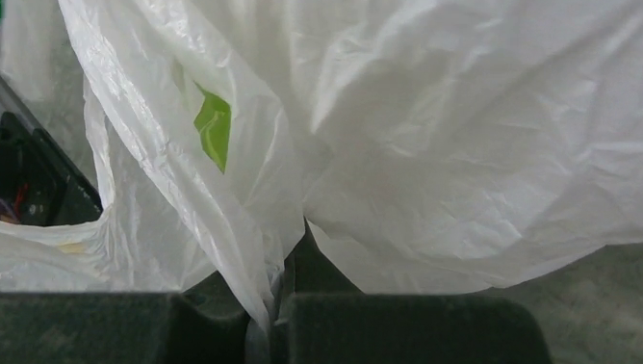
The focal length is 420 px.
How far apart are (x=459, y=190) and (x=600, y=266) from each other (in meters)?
0.053

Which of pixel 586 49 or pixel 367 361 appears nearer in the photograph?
pixel 367 361

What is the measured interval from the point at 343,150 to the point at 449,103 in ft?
0.155

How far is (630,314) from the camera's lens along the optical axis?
13.8 centimetres

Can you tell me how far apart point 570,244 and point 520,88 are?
0.192 ft

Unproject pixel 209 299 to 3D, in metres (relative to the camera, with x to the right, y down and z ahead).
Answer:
(-0.020, 0.021, 0.074)

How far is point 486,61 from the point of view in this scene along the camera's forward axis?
0.161 meters

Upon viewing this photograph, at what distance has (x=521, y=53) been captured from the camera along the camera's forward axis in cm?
15.5

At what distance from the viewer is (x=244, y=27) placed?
19.3 centimetres

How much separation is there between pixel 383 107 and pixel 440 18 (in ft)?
0.135

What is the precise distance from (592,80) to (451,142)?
0.051 m

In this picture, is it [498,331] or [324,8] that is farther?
[324,8]

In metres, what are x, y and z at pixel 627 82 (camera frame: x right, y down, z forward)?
(0.102, -0.033, 0.142)

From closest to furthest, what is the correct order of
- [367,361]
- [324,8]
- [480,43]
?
[367,361] → [480,43] → [324,8]

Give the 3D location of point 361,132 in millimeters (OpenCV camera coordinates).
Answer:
(17, -21, 180)

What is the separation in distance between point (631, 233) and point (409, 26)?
0.108 m

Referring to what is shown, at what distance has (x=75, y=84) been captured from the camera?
396 millimetres

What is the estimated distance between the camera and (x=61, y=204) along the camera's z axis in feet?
1.261

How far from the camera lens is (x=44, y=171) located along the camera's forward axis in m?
0.400

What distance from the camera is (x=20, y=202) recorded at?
1.385 ft

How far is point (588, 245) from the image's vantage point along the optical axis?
0.146 meters

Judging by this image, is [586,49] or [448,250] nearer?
[586,49]

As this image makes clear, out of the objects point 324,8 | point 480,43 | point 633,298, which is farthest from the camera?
point 324,8
